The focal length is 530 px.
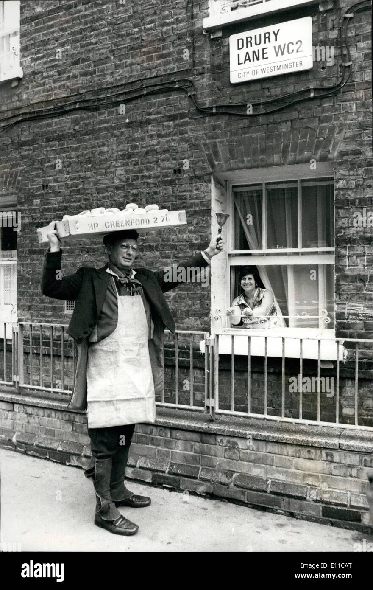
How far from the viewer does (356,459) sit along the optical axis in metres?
4.18

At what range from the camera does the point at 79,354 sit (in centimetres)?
393

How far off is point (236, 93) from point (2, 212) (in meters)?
3.84

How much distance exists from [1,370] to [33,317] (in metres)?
0.86

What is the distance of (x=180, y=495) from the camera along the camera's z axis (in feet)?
15.4

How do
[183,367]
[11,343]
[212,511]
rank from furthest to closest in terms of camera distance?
1. [11,343]
2. [183,367]
3. [212,511]

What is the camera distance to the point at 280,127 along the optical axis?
5.03 m

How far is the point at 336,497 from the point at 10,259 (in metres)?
5.38

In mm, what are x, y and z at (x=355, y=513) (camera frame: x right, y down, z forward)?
(1293, 1665, 4070)

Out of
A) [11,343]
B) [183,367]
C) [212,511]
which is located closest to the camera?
[212,511]

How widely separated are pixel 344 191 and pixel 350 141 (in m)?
0.44

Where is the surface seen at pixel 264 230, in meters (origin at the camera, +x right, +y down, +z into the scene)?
(0.80, -0.66, 5.46)

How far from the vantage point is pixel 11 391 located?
634 centimetres

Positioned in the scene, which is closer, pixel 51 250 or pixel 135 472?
pixel 51 250

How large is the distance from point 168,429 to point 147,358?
1.23 m

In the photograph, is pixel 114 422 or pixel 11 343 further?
pixel 11 343

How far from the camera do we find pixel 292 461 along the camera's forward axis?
4418 millimetres

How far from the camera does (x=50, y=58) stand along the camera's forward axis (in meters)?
6.52

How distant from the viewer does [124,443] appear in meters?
4.11

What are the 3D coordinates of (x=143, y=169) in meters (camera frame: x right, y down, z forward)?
(-0.46, -1.36, 5.78)

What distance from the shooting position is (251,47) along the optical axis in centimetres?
509

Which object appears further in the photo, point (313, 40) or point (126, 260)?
point (313, 40)

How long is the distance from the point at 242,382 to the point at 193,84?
3057 millimetres
